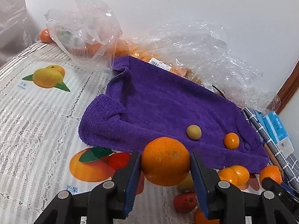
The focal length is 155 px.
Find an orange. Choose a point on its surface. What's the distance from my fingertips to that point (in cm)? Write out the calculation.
Where the fingertips would meet: pixel (165, 156), depth ≈ 13.1 cm
Orange: pixel (165, 160), depth ≈ 10.6 cm
Forward = object depth - fingertip depth = 10.6 - 13.1 = -2.5 cm
Right of the fingertips ≈ 0.0 cm
Down from the fingertips ≈ -0.3 cm
Straight-line distance = √(forward² + right² + down²) = √((-2.5)² + 0.0² + (-0.3)²) = 2.5 cm
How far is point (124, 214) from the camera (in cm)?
6.5
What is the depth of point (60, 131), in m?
0.147
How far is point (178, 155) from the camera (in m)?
0.111
